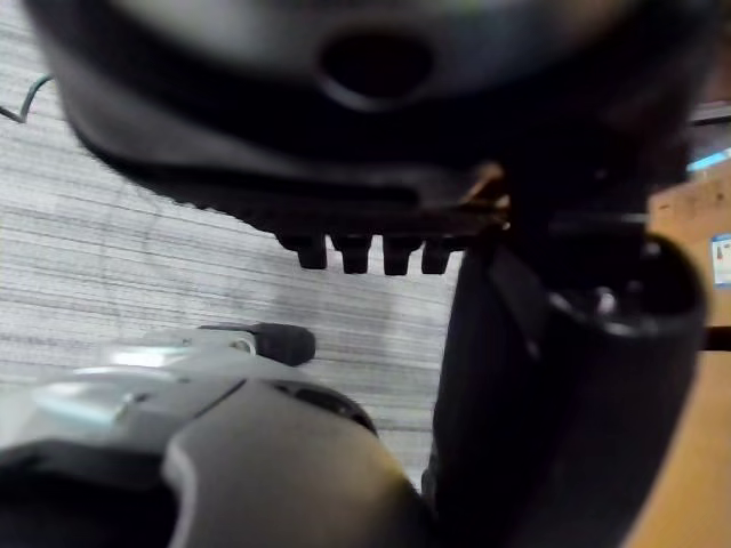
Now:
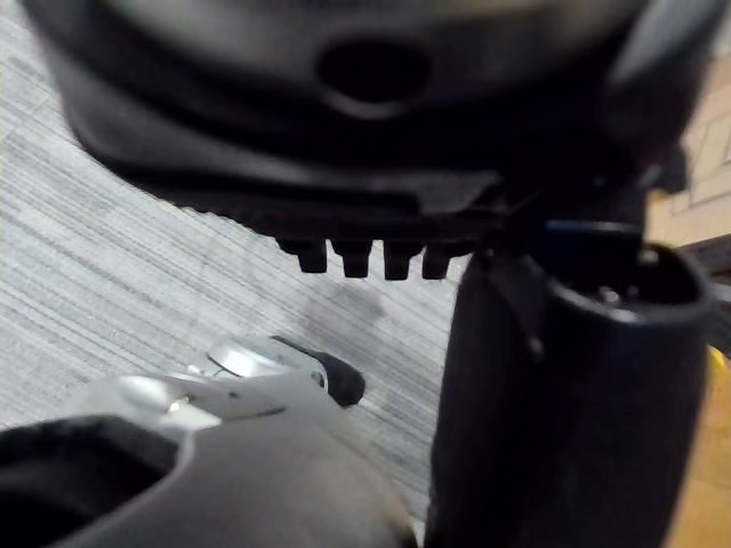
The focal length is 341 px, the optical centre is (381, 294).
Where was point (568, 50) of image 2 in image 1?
on the gripper
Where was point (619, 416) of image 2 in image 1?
on the gripper
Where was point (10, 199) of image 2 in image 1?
out of view
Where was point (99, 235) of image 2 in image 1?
out of view
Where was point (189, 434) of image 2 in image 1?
moved
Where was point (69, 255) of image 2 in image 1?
out of view
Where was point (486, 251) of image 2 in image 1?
on the gripper
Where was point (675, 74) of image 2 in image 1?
on the gripper
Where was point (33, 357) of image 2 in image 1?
out of view
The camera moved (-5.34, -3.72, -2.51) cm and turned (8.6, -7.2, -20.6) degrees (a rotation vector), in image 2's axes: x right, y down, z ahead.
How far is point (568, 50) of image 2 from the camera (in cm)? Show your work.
In image 1: it moves with the camera, so can't triangulate
Estimated depth: about 4.1 cm
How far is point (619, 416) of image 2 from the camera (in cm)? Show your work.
In image 1: it moves with the camera, so can't triangulate
Estimated depth: about 4.4 cm
